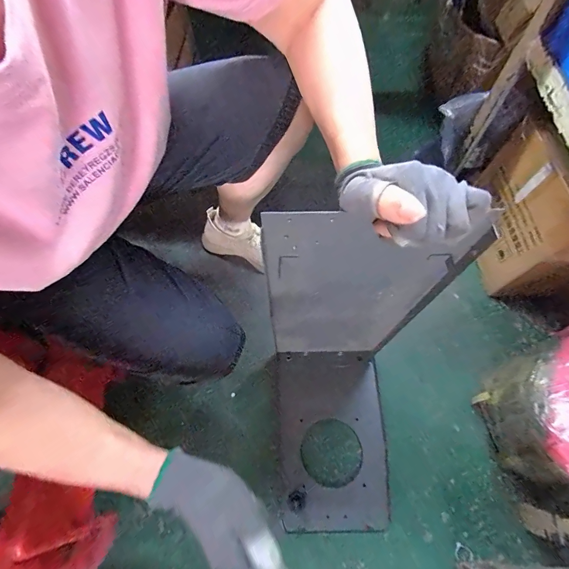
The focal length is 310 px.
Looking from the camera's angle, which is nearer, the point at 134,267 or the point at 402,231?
the point at 402,231

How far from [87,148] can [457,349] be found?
0.699 metres

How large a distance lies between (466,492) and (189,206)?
28.79 inches

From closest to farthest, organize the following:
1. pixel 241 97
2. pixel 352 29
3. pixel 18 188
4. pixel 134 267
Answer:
pixel 18 188 < pixel 352 29 < pixel 241 97 < pixel 134 267

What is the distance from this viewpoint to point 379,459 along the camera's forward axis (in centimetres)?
55.3

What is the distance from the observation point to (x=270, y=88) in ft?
1.179

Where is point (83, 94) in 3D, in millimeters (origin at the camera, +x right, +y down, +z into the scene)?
(-132, -125, 206)

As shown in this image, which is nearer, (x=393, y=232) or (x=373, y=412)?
(x=393, y=232)

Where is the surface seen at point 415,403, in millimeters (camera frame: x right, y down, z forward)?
(256, 234, 611)

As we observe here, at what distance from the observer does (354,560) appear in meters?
0.496

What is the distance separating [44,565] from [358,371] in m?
0.558

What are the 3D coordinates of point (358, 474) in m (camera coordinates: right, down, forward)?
(0.128, 0.331, 0.545)

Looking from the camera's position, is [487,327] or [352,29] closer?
[352,29]

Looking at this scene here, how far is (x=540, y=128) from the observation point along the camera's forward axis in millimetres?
533

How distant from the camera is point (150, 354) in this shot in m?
0.392

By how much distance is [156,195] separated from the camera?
44.8 cm

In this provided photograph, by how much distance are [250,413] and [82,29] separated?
582mm

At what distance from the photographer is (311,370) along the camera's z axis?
0.638 meters

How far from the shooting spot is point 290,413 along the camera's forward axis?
61.0 centimetres

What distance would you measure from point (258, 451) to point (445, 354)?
423 mm

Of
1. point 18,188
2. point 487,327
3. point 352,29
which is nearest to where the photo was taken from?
point 18,188

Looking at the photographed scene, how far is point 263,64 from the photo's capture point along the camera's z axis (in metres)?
0.353

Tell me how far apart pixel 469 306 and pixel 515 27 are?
1.938ft
